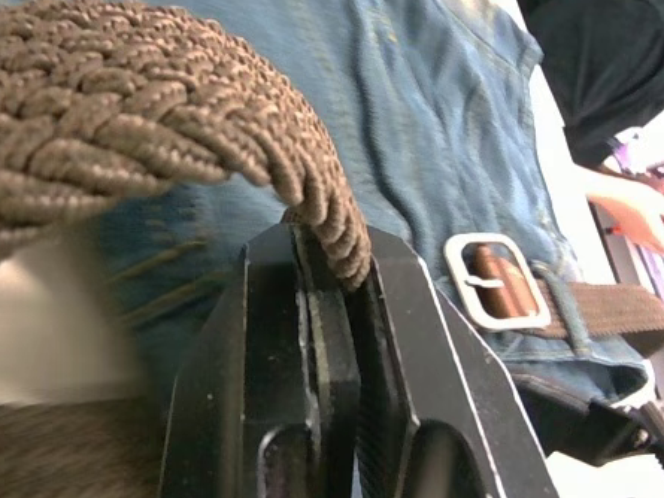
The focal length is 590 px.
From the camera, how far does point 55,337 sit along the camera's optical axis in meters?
0.099

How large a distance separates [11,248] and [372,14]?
216mm

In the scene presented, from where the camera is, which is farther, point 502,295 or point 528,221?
point 528,221

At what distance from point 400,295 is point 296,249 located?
0.015m

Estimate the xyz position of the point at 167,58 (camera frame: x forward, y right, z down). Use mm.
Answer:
(58, -17, -20)

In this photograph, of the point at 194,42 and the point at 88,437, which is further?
the point at 88,437

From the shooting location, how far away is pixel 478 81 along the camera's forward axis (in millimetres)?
302

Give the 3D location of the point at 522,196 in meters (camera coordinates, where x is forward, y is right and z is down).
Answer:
(0.331, 0.105, -0.030)

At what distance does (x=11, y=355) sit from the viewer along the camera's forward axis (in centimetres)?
9.2

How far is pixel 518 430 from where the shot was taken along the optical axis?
0.062 metres

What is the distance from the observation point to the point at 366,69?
0.218 metres

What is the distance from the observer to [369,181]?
20.2 cm

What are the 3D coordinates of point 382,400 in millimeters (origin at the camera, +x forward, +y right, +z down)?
(61, 5, 15)

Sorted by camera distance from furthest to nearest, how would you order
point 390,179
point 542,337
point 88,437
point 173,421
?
point 542,337 > point 390,179 > point 88,437 > point 173,421

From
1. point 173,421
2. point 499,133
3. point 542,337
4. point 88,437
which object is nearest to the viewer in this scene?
point 173,421

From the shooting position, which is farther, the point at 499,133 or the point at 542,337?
the point at 499,133

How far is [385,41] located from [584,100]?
0.763 metres

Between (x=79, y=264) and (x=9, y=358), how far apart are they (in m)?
0.021

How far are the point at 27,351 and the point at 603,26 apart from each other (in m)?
0.983

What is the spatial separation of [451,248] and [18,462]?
0.168 metres

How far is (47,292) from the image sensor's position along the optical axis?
0.100 meters

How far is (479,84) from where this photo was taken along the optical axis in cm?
30.3

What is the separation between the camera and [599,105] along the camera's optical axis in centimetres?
91.7
